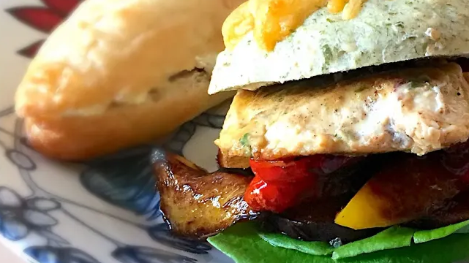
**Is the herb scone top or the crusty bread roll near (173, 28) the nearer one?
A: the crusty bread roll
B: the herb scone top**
B: the herb scone top

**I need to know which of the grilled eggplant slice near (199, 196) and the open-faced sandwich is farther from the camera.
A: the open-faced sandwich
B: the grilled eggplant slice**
B: the grilled eggplant slice

